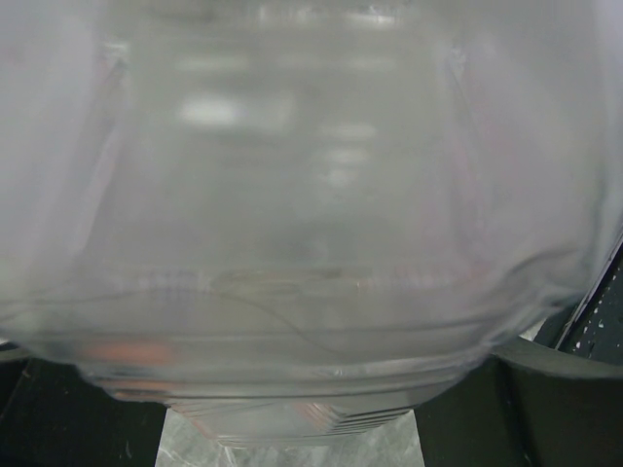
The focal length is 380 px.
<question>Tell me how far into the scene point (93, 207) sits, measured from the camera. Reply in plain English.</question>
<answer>Estimated at 29.5cm.</answer>
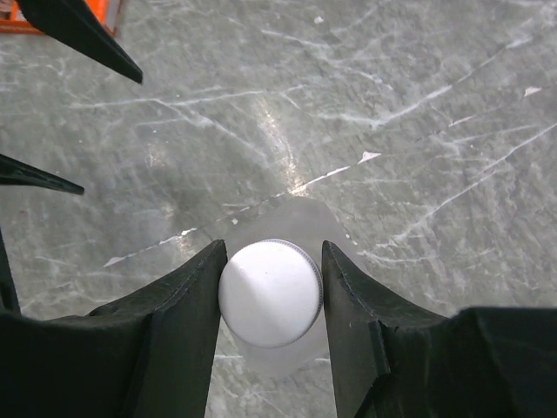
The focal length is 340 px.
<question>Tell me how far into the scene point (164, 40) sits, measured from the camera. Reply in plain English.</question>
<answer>Estimated at 41.3cm.</answer>
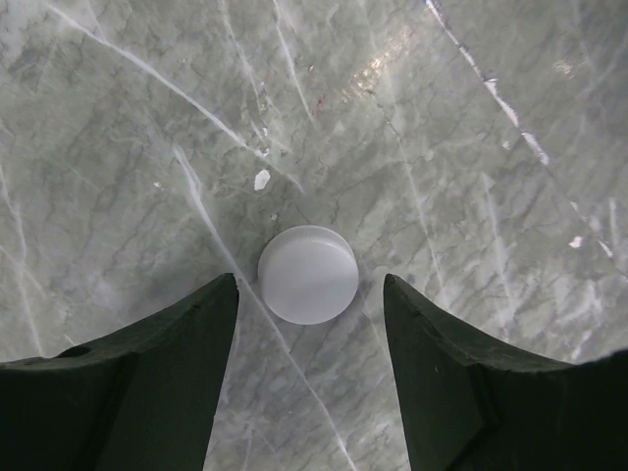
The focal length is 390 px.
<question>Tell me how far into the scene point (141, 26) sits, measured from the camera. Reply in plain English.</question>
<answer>Estimated at 12.2cm.</answer>
